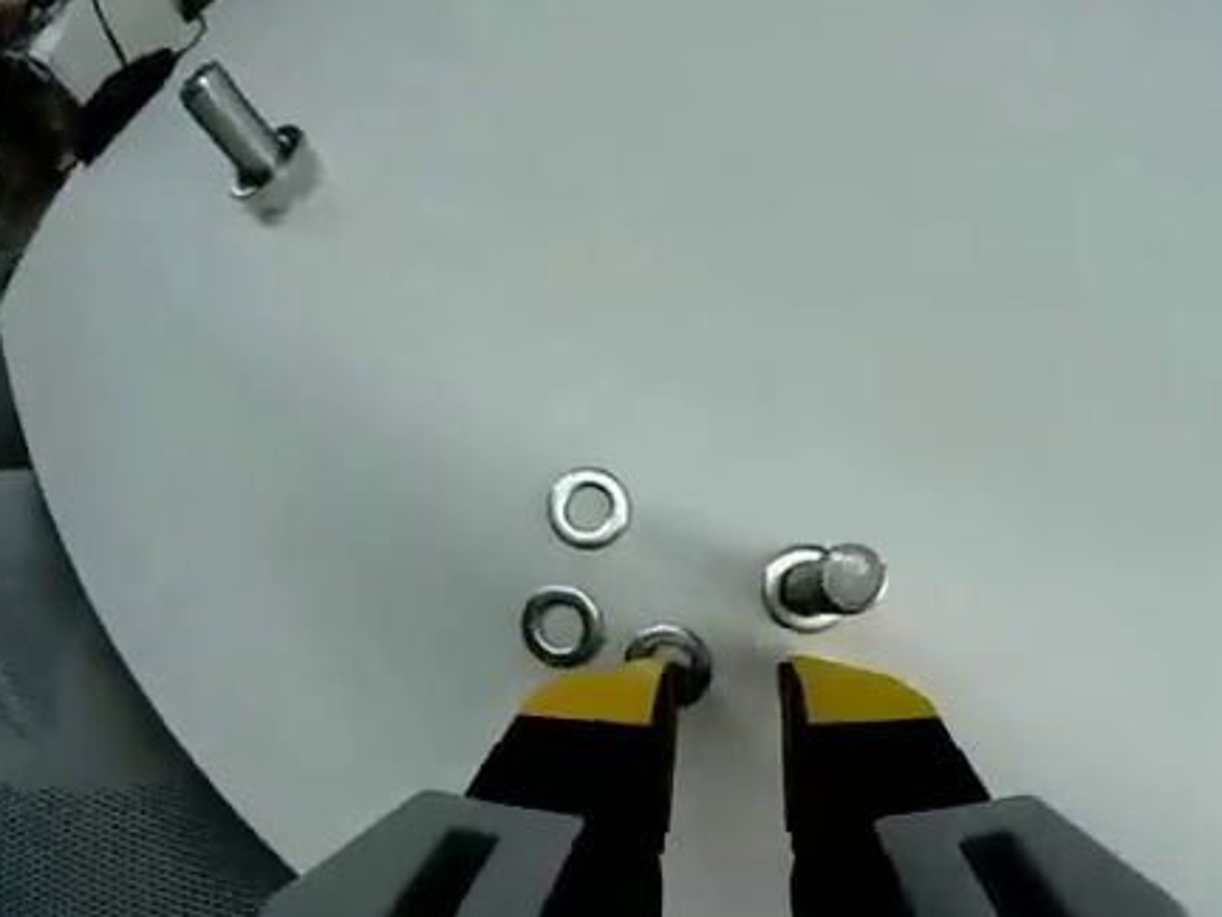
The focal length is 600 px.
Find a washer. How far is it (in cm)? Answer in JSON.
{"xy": [589, 479], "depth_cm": 14.1}
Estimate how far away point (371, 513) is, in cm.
14.1
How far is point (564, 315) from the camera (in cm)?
15.7
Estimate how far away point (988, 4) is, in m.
0.204
